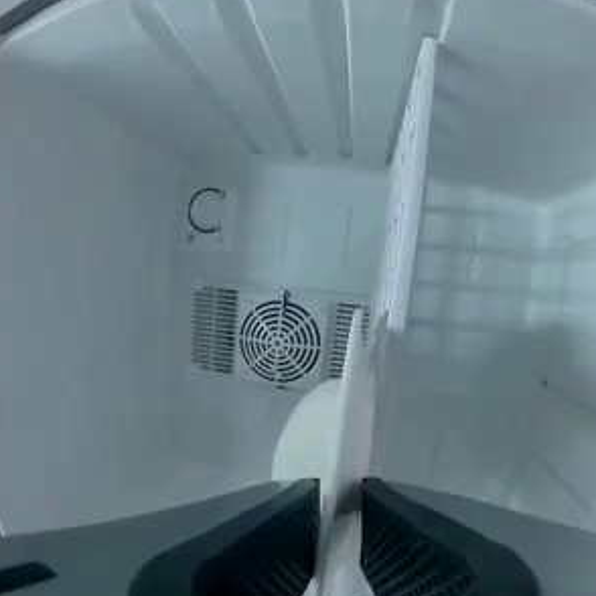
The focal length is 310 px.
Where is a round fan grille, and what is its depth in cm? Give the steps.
Location: (280, 333)
Opposite edges: (262, 304), (299, 378)
Apparent size = √((299 − 262)² + (378 − 304)²) = 83 px
Physical size ≈ 8.1 cm
Depth = focal length × physical size / apparent size = 310 × 8.1 / 83 = 30.3 cm
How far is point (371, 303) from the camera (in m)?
0.27
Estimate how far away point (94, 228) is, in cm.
19.6
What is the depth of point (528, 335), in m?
0.28
